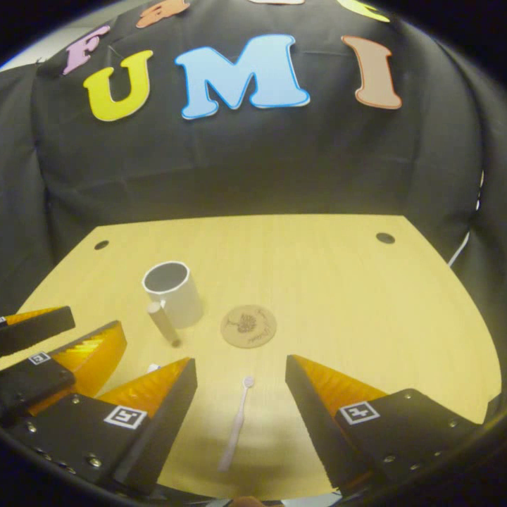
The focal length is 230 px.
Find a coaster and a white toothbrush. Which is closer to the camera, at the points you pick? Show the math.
Coaster: pixel (250, 322), depth ≈ 35.2 cm
White toothbrush: pixel (250, 379), depth ≈ 26.7 cm
Compare the depths: 26.7 < 35.2
Closer: white toothbrush
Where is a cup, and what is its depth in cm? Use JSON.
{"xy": [184, 300], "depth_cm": 32.5}
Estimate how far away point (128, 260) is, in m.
0.569
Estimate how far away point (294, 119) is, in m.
0.469
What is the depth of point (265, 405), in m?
0.232
